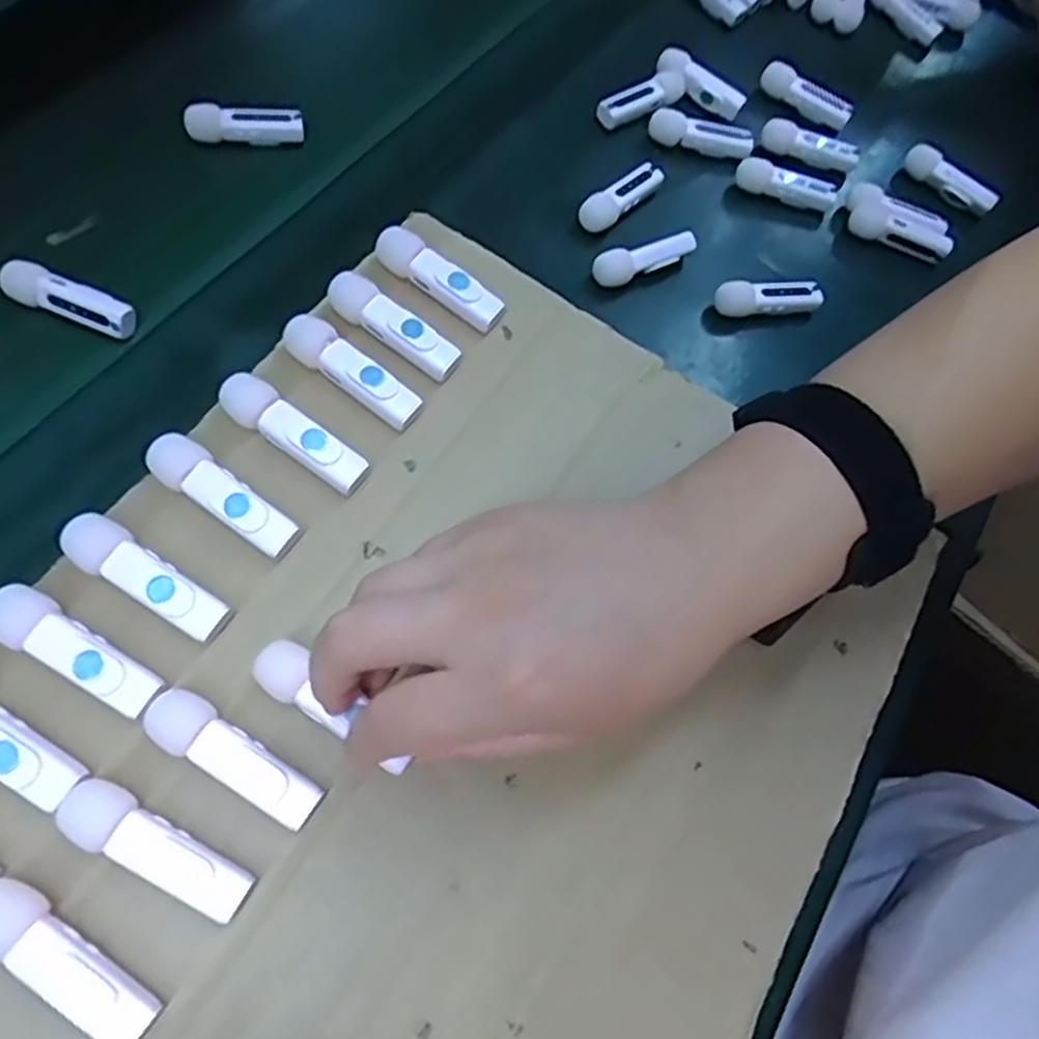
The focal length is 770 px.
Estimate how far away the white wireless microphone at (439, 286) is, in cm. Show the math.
Edge pixels: (378, 236), (495, 321)
Actual size across the line of sight ~ 6.6 cm
Size in the image = sqrt((495 - 378)**2 + (321 - 236)**2) = 145 px
Distance = focal length * actual size / size in the image = 770 * 6.6 / 145 = 35.0 cm
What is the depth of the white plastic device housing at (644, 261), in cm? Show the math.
Edge pixels: (591, 275), (696, 241)
Actual size across the line of sight ~ 6.3 cm
Size in the image = sqrt((696 - 591)**2 + (275 - 241)**2) = 110 px
Distance = focal length * actual size / size in the image = 770 * 6.3 / 110 = 44.1 cm
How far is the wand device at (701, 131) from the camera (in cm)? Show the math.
Edge pixels: (648, 122), (751, 151)
Actual size across the line of sight ~ 6.7 cm
Size in the image = sqrt((751 - 648)**2 + (151 - 122)**2) = 107 px
Distance = focal length * actual size / size in the image = 770 * 6.7 / 107 = 48.2 cm
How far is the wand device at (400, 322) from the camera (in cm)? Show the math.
Edge pixels: (330, 282), (455, 365)
Actual size across the line of sight ~ 6.6 cm
Size in the image = sqrt((455 - 330)**2 + (365 - 282)**2) = 150 px
Distance = focal length * actual size / size in the image = 770 * 6.6 / 150 = 33.9 cm
